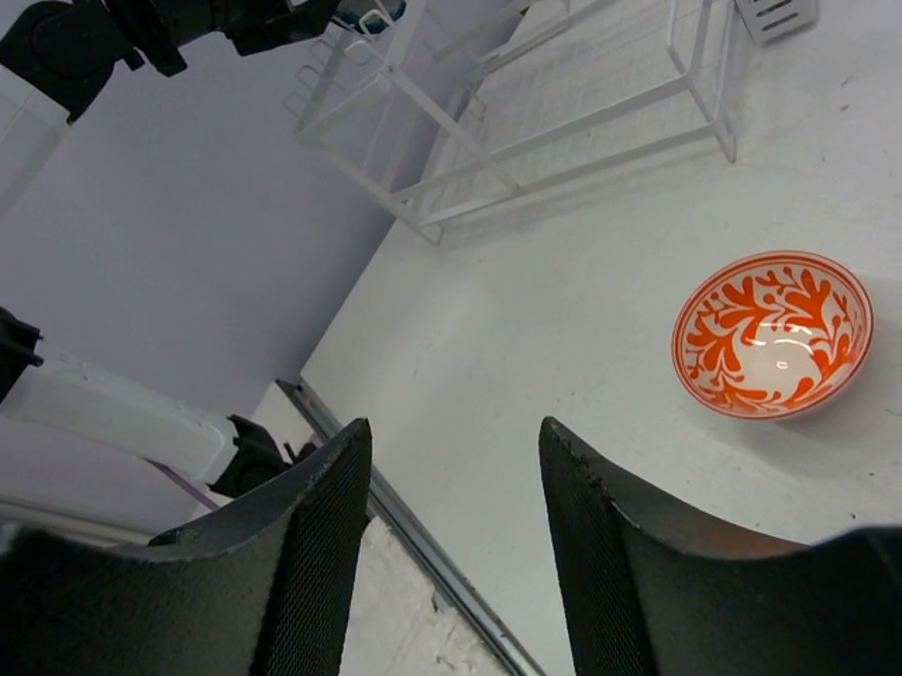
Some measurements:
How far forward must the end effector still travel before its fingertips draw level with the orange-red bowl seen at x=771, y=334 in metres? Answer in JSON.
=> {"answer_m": 0.163}
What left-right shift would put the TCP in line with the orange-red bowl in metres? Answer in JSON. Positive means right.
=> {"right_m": 0.211}
